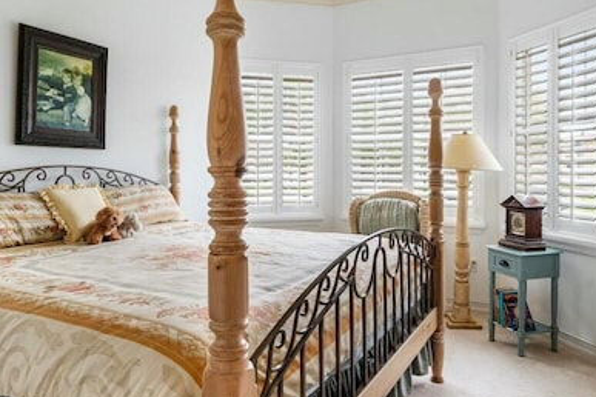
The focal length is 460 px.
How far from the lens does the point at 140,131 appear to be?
12.0 feet

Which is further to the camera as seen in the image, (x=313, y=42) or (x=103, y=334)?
(x=313, y=42)

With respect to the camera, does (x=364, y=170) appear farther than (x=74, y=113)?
Yes

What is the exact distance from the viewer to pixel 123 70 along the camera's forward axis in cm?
347

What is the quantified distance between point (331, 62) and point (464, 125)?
147 cm

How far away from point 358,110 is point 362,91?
19 cm

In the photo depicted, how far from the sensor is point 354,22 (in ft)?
14.7

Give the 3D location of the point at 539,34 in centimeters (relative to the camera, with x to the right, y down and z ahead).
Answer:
(182, -124, 341)

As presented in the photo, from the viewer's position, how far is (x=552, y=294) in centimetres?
321

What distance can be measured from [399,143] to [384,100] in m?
0.44

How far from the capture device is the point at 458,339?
346 centimetres

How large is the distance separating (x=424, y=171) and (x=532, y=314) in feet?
4.66

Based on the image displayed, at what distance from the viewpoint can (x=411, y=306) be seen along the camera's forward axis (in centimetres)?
249

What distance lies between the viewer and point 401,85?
169 inches

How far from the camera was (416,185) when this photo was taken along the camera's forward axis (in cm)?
423

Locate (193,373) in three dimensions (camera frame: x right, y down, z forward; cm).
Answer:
(-25, 41, 113)

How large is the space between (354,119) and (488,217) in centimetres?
154

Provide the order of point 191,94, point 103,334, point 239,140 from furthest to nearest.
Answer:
1. point 191,94
2. point 103,334
3. point 239,140

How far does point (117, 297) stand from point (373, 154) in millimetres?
3319

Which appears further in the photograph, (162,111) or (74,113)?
(162,111)

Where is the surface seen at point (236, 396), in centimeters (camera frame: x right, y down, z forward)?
(-14, 44, 106)

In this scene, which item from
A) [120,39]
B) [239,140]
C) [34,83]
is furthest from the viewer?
[120,39]

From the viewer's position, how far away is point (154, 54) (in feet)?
12.2
